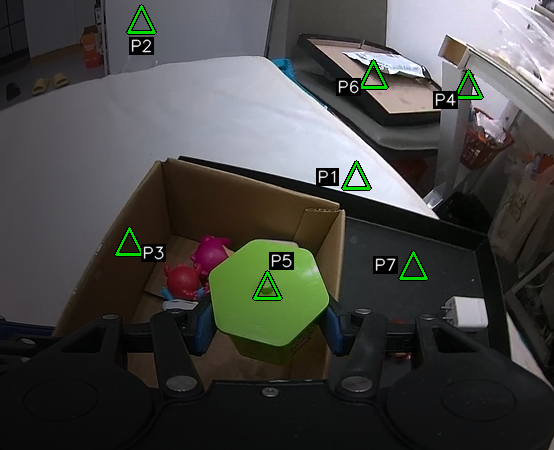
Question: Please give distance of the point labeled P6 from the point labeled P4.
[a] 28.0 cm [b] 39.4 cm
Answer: [b]

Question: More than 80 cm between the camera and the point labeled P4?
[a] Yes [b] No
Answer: [b]

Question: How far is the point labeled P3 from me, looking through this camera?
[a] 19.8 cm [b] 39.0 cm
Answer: [a]

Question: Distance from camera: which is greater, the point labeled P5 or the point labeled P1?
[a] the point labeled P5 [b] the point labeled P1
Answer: [b]

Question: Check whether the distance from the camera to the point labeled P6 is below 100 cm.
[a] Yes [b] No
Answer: [a]

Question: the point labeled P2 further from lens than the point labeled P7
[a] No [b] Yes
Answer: [b]

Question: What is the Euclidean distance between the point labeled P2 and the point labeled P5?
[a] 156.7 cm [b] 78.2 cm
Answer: [a]

